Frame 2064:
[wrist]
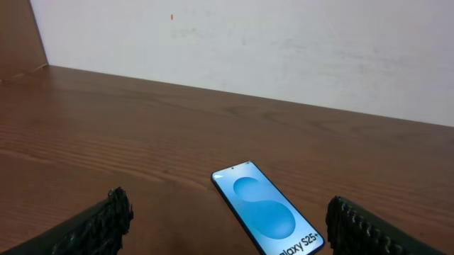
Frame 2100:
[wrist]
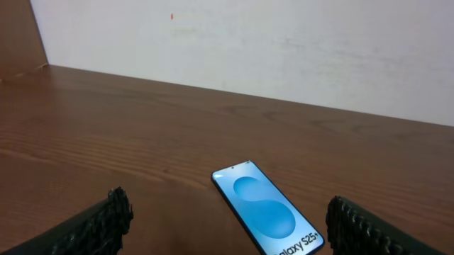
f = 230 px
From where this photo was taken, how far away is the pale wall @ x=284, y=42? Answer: ~543 mm.
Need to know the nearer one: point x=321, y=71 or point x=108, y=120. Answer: Point x=108, y=120.
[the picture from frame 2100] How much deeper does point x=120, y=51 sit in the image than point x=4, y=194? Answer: ~318 mm.
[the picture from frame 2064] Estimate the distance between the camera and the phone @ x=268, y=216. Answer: ~283 mm.
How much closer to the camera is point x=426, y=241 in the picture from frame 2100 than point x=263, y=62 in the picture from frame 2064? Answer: 281 mm.
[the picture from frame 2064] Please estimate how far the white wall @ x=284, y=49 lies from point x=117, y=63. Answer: ~434 mm.
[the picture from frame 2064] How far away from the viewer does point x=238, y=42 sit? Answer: ~553 mm.
